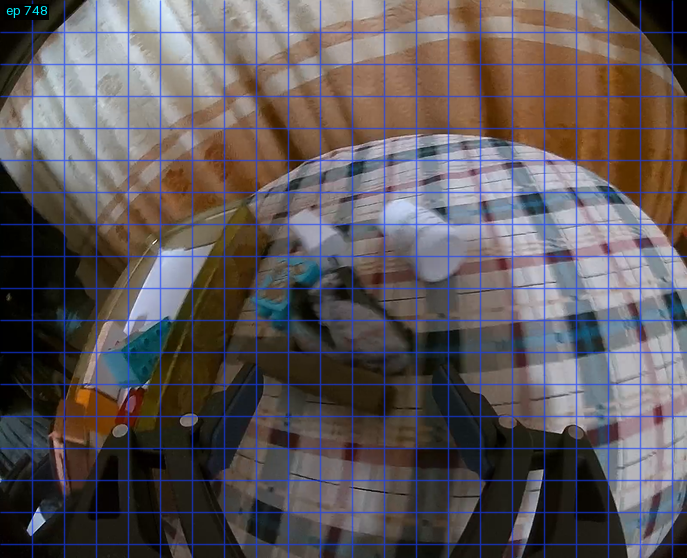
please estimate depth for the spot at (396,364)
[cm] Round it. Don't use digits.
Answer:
twelve centimetres
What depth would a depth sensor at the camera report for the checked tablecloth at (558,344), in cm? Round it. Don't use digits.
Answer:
ten centimetres
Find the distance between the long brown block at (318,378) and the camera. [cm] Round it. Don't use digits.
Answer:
twelve centimetres
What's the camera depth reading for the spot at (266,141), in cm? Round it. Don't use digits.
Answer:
thirty-seven centimetres
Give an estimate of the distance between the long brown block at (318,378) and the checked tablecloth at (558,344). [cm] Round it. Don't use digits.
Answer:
twelve centimetres
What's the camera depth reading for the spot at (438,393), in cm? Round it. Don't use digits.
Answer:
ten centimetres
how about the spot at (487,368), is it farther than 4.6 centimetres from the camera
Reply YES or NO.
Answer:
YES
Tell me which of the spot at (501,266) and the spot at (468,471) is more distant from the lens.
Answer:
the spot at (501,266)
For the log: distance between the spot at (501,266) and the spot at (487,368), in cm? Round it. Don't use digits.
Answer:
six centimetres
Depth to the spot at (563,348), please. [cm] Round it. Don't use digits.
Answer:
ten centimetres
